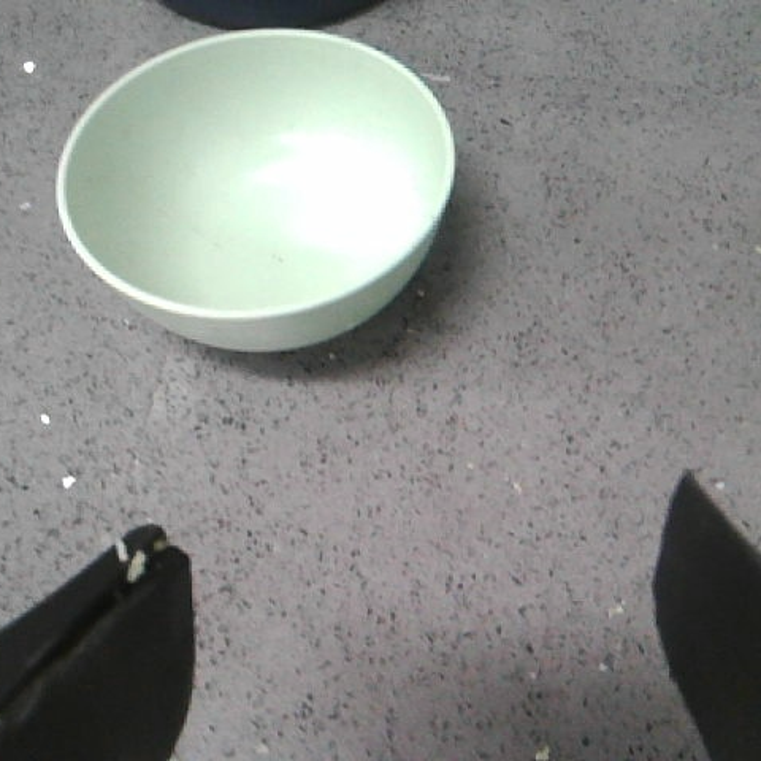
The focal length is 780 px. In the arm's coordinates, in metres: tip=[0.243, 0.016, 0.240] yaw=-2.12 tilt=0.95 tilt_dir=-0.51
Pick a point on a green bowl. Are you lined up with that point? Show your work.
Green bowl: at (254, 186)
Where the gripper would land, going straight down: (446, 726)
Error right in the image ≈ -0.072 m
Error up in the image ≈ 0.206 m
Image right, in the arm's axes = (cos(yaw), sin(yaw)) = (cos(-2.12), sin(-2.12)) = (-0.522, -0.853)
Image up, in the arm's axes = (-sin(yaw), cos(yaw)) = (0.853, -0.522)
Move = error right × image right + error up × image up = -0.072 × (-0.522, -0.853) + 0.206 × (0.853, -0.522) = (0.213, -0.046) m
Goal = tip + move = (0.243, 0.016) + (0.213, -0.046) = (0.456, -0.030) m
Distance to move = √(0.213² + (-0.046)²) = 0.218 m
Lined up (within 0.02 m)? 0.218 ≥ 0.02, so no
